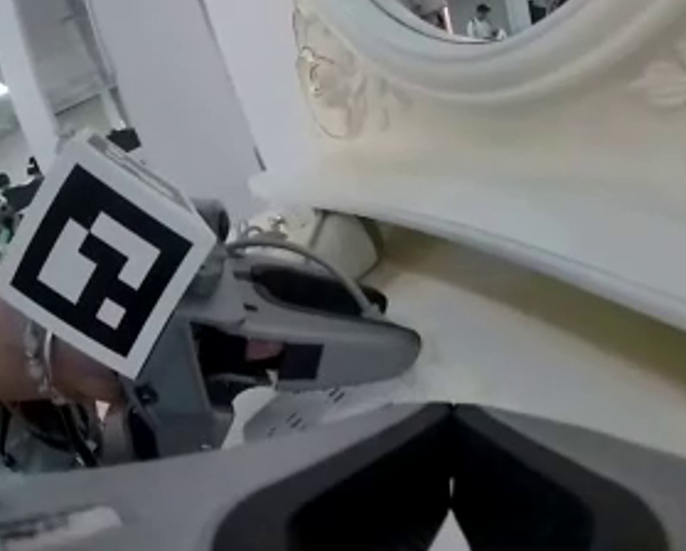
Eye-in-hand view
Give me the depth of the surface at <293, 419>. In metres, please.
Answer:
The surface at <293, 419> sits about 0.238m away.
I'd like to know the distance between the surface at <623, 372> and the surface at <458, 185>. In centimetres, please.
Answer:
17.9cm
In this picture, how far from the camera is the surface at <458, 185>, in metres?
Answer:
0.271m or so.
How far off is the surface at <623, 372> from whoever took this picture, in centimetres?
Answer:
18.1cm.
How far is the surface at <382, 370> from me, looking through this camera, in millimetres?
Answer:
I'd say 202mm.
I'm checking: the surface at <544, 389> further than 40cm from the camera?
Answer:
No
